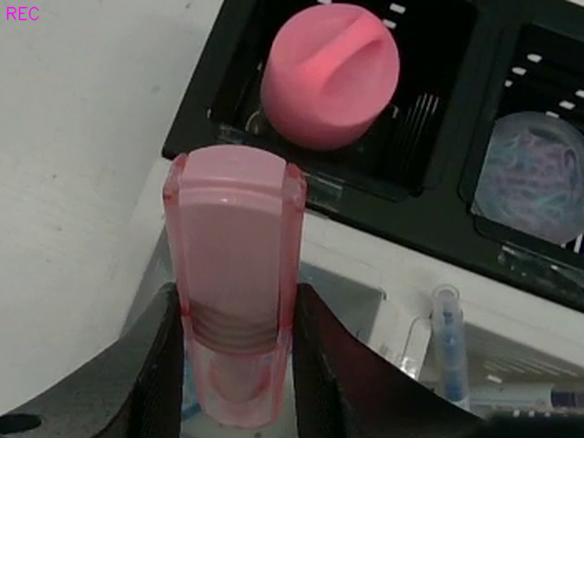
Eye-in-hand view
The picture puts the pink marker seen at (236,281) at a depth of 133 mm.
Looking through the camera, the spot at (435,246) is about 218 mm away.
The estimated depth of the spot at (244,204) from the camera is 119 mm.
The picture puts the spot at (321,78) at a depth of 194 mm.
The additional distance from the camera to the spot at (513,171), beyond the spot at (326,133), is 82 mm.
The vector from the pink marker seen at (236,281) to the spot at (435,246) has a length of 103 mm.
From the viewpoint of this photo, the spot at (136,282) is 202 mm away.
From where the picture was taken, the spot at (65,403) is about 80 mm away.
